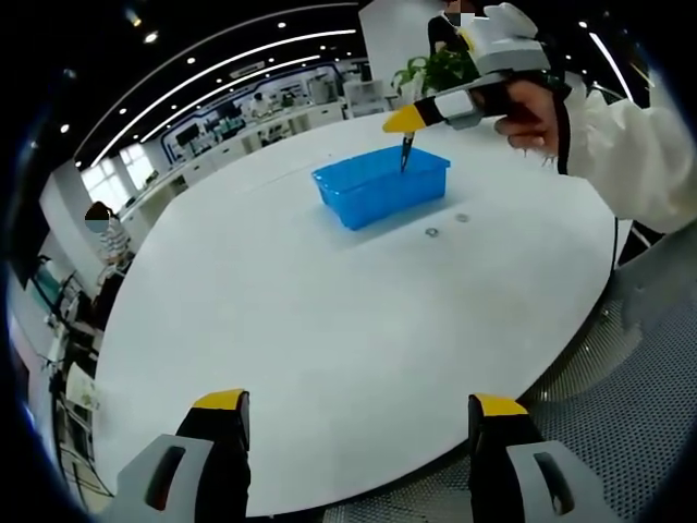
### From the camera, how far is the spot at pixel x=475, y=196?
11.5 inches

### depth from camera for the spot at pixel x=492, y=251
8.6 inches

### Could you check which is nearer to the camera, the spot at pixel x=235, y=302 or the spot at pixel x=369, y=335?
the spot at pixel x=369, y=335

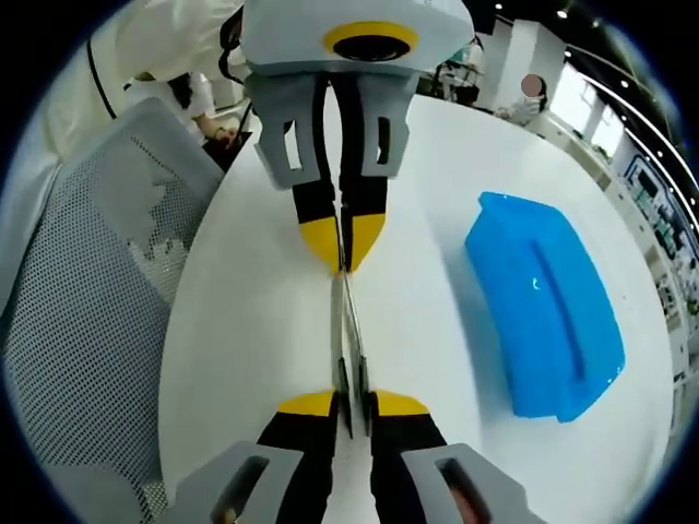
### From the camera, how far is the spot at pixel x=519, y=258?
4.5 inches

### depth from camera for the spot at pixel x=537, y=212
6.1 inches

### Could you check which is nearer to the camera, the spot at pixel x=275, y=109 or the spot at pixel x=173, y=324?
the spot at pixel x=275, y=109

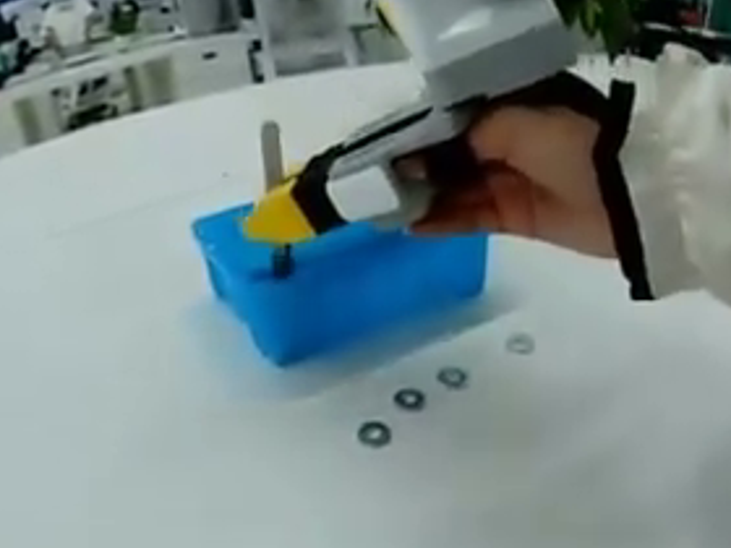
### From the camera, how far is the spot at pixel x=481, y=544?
7.9 inches

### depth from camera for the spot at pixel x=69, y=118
154.0 inches

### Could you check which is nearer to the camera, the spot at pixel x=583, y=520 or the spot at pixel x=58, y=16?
the spot at pixel x=583, y=520

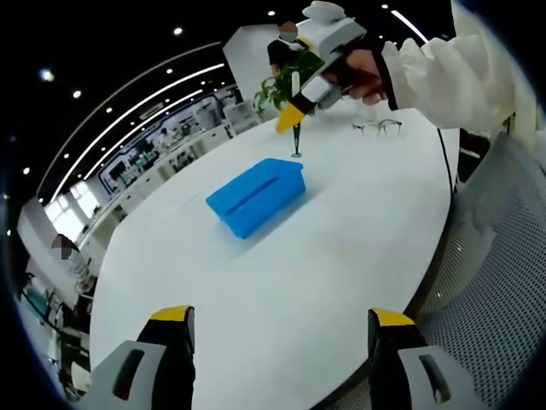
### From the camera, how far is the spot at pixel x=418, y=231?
7.6 inches

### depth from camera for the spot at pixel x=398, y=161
12.5 inches

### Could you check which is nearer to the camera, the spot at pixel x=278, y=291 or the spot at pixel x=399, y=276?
the spot at pixel x=399, y=276

